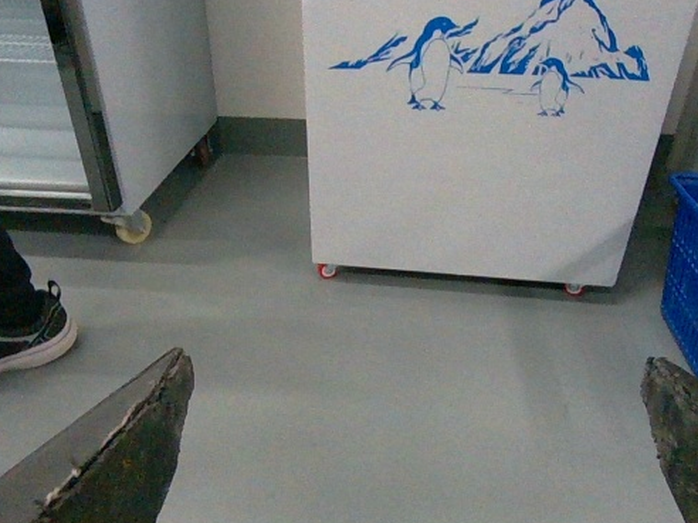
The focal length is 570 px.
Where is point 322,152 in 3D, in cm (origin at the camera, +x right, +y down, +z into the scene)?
(-4.2, -17.8, 92.2)

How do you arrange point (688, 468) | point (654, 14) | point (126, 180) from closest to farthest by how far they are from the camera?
point (688, 468) < point (654, 14) < point (126, 180)

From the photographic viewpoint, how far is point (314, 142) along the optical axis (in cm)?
91.6

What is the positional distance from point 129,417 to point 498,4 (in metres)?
0.813

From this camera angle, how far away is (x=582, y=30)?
76.5 centimetres

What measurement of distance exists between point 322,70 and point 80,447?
2.748 feet

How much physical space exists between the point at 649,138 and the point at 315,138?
1.688ft

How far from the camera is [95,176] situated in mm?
1030

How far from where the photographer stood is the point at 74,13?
2.909ft

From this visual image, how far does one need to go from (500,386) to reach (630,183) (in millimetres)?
387

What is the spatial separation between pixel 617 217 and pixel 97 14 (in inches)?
35.88

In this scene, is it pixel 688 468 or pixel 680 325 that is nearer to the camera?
pixel 688 468

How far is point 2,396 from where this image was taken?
88.7 cm

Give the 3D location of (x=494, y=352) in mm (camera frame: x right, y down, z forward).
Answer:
(226, 141, 873)

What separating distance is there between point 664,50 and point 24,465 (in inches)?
35.48

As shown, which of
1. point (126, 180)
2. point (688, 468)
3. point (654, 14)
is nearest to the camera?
point (688, 468)

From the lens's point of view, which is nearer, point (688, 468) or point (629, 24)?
point (688, 468)

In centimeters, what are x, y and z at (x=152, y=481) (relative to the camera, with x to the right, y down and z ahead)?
(-3.0, 3.3, 8.6)

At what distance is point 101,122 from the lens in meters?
0.987

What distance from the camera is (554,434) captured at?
0.759m

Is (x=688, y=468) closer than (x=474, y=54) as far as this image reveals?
Yes

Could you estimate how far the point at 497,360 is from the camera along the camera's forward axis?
0.861m

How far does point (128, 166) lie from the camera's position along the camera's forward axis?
1072mm
